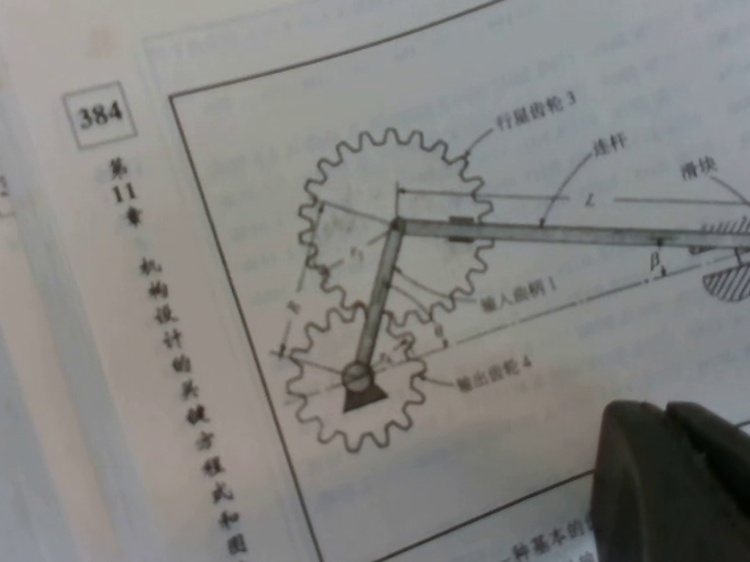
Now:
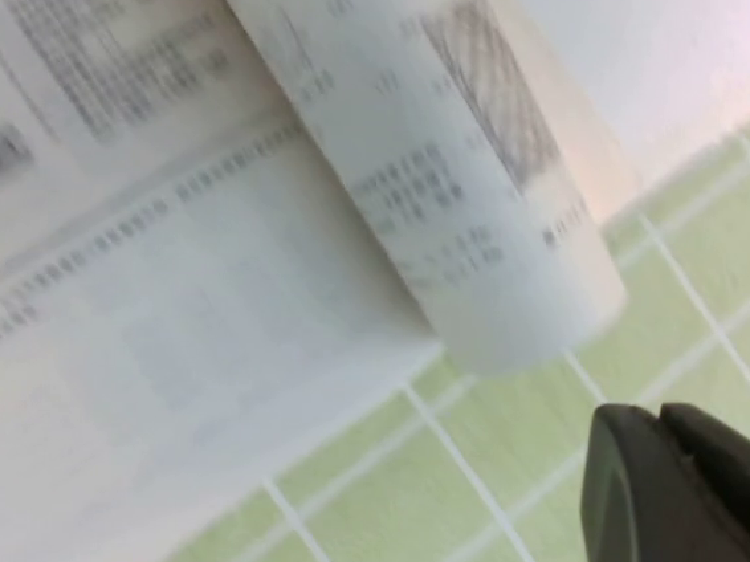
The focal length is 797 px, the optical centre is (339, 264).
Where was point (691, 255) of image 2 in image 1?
out of view
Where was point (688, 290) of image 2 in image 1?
out of view
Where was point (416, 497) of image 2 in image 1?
out of view
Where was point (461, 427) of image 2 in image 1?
out of view
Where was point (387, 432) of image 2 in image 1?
out of view
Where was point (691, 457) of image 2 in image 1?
on the gripper
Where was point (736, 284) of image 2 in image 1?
out of view
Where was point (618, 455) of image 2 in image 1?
on the gripper
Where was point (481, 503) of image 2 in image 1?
out of view
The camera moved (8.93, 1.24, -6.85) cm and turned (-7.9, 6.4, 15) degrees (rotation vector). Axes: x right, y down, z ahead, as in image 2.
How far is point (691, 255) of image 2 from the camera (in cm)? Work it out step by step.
Match in image 1: out of view, so can't triangulate
Depth ≈ 31.6 cm
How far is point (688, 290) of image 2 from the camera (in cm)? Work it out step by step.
Match in image 1: out of view, so can't triangulate
Depth ≈ 31.4 cm
